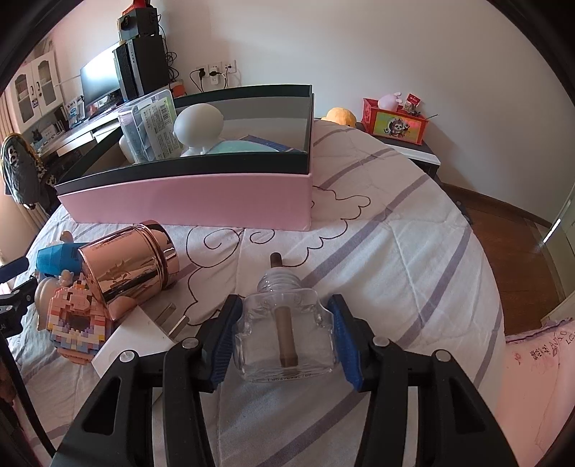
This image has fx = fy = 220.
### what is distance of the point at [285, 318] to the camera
Roughly 101 mm

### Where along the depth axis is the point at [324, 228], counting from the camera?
Roughly 150 mm

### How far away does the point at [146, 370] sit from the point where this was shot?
Roughly 61 mm

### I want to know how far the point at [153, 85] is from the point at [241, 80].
Roughly 502 mm

